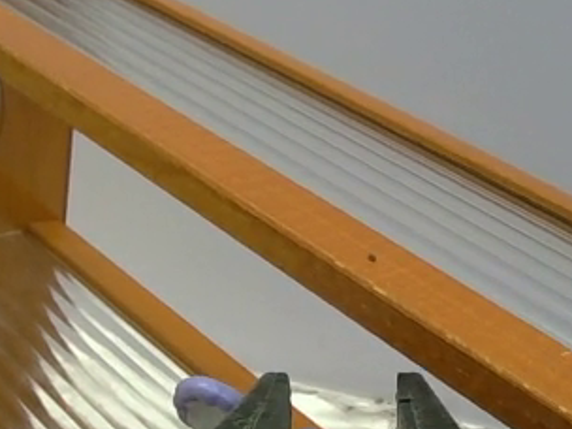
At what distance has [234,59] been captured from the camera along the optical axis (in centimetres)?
26.4

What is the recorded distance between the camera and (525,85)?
47.9 centimetres

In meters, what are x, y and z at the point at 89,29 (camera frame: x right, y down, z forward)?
(-0.064, -0.060, 0.259)

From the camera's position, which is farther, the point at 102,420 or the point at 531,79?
the point at 531,79

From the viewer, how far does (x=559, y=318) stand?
146 mm

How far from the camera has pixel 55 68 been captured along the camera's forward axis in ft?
0.654

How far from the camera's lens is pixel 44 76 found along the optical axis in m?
0.195

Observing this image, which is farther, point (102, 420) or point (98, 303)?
point (98, 303)

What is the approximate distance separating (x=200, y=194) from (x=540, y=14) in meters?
0.367

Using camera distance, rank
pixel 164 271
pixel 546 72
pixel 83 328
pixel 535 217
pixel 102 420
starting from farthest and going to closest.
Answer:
pixel 164 271 > pixel 546 72 > pixel 83 328 > pixel 102 420 > pixel 535 217

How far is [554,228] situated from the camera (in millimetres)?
189

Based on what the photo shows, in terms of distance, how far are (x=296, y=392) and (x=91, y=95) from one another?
421 mm

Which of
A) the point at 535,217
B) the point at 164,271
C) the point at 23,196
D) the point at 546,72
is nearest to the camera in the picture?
the point at 535,217

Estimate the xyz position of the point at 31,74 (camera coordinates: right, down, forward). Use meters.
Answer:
(-0.064, -0.035, 0.199)

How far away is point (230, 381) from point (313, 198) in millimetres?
169

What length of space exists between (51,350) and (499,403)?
24.6 centimetres

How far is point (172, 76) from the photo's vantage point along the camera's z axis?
0.764ft

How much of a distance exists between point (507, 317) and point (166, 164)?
3.18 inches

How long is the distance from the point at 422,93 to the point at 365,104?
0.259 meters

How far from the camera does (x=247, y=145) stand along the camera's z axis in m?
0.198

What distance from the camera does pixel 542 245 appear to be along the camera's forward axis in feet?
0.585

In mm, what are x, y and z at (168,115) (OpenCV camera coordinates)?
(-28, -23, 187)

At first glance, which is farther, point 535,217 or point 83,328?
point 83,328
